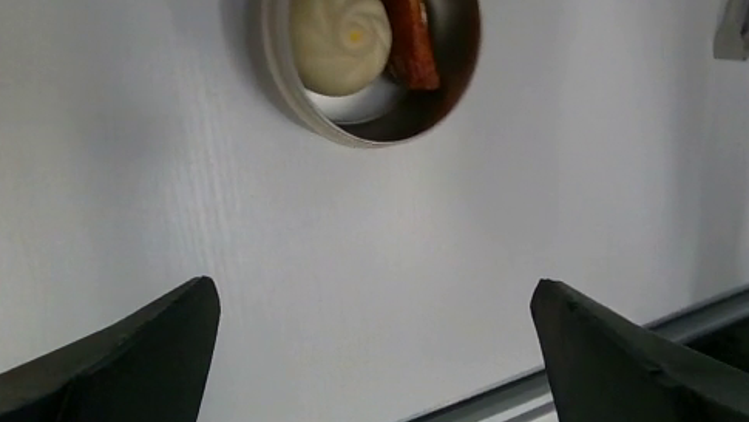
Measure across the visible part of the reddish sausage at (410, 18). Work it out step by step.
Real size ≈ 2.0 cm
Edge pixels: (389, 22), (427, 15)
Size in the image = √((427 - 389)² + (22 - 15)²) = 39 px
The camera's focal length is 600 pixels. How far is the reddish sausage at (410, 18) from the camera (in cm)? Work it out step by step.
Distance = focal length × real size / size in the image = 600 × 2.0 / 39 = 30.8 cm
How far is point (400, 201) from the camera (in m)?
0.37
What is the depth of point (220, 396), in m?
0.34
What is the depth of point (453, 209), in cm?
39.4
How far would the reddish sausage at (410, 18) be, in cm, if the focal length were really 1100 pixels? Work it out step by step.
Distance = focal length × real size / size in the image = 1100 × 2.0 / 39 = 56.4 cm
